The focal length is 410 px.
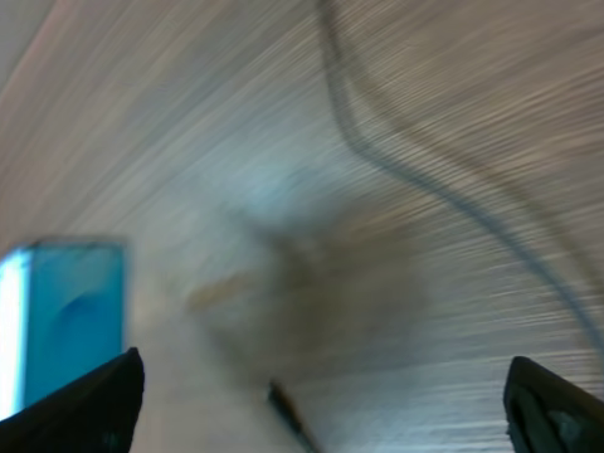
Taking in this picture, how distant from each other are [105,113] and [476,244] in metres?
0.39

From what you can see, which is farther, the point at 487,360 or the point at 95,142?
the point at 95,142

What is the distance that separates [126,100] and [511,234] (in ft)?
1.21

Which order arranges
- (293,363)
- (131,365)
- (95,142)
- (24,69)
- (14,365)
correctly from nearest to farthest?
(131,365)
(14,365)
(293,363)
(95,142)
(24,69)

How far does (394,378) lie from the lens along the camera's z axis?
0.25 m

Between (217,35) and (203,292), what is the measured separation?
0.21 m

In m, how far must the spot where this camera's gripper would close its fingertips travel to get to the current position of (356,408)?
0.19

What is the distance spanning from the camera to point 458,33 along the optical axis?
21.3cm

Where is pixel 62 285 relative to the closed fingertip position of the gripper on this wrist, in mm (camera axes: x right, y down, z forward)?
(-97, -12, 67)

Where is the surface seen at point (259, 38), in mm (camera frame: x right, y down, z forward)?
(-30, -137, 299)

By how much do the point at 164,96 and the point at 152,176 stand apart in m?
0.07

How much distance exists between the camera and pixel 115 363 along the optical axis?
0.09 meters

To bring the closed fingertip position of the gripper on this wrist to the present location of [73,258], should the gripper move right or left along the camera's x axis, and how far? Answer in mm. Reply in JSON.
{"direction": "left", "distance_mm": 95}

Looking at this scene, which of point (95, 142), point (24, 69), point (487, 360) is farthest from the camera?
point (24, 69)

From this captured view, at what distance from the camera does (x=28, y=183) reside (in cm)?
55.9

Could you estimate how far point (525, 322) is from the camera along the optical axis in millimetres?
201

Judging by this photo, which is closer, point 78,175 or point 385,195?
point 385,195

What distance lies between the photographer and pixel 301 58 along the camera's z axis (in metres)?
0.28

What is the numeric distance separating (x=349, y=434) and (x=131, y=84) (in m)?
0.36

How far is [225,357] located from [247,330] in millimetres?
38

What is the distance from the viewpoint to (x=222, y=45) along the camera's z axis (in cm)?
32.3

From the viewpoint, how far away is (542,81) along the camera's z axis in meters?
0.19

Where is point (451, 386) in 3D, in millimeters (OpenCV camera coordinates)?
(85, 91, 227)

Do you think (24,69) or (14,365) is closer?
(14,365)

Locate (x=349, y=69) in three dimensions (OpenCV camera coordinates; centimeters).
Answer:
(3.0, -9.9, 25.5)

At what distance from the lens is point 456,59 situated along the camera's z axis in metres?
0.21

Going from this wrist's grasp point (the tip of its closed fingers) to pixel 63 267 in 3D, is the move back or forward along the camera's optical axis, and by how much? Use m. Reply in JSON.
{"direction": "forward", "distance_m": 0.068}
